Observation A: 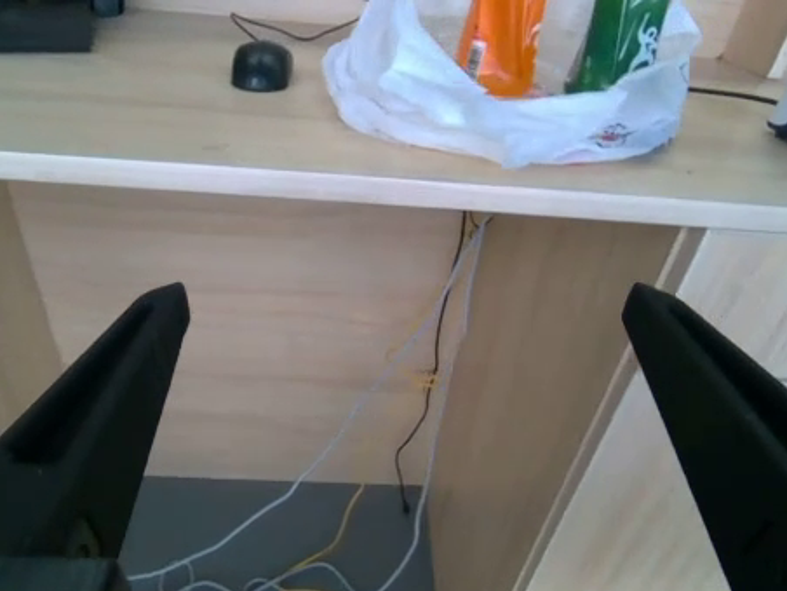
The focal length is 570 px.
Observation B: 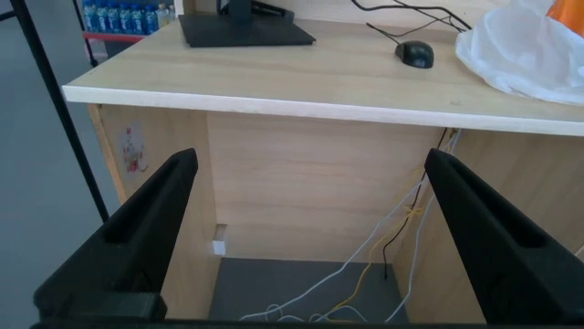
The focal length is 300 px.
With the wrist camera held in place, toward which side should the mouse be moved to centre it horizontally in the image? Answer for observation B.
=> Left
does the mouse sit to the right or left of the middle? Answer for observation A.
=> Left
